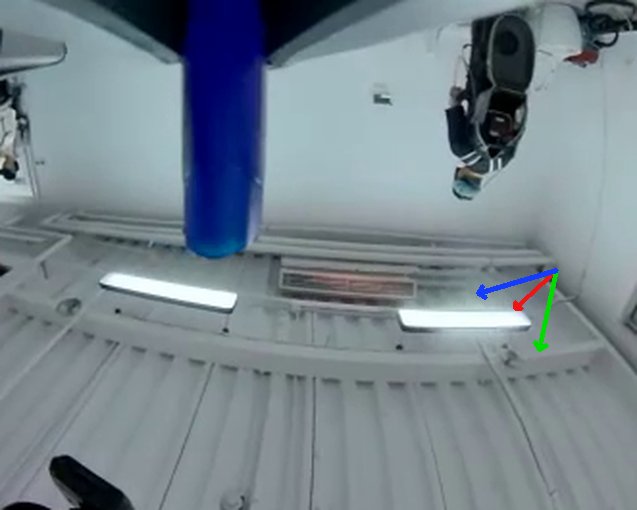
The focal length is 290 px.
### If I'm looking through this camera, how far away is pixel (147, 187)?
~9.4 ft

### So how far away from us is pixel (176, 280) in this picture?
~8.9 ft

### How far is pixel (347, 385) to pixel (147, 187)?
~9.4 ft

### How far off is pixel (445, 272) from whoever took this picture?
~10.2 ft

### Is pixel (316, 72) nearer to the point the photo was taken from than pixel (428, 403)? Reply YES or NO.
NO

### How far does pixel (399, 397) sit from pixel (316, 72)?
~9.1 ft

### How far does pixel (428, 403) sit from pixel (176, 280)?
~7.9 ft

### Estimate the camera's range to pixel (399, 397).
~6.5 ft

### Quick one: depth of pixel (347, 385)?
~6.6 ft

